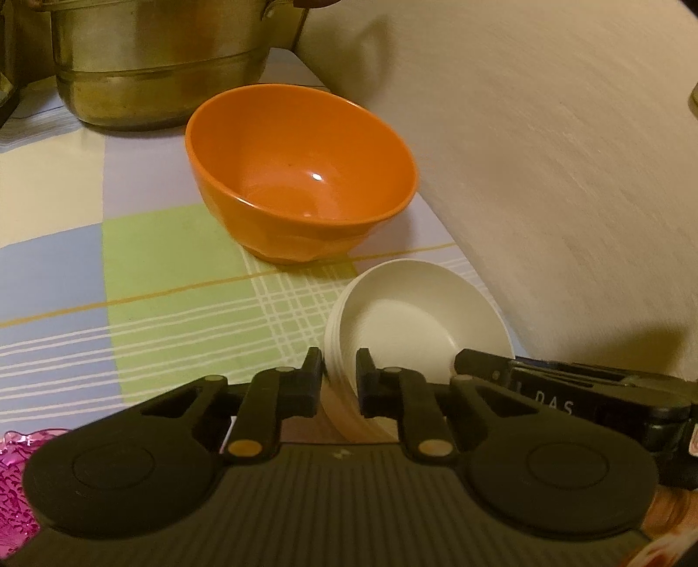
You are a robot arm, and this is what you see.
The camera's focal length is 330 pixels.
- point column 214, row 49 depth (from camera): 20.9 centimetres
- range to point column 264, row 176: 24.6 centimetres
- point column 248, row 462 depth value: 5.5 centimetres
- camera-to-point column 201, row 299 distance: 19.0 centimetres
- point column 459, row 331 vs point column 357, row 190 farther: point column 357, row 190
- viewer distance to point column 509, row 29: 18.9 centimetres
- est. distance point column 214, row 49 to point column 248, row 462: 28.9 centimetres
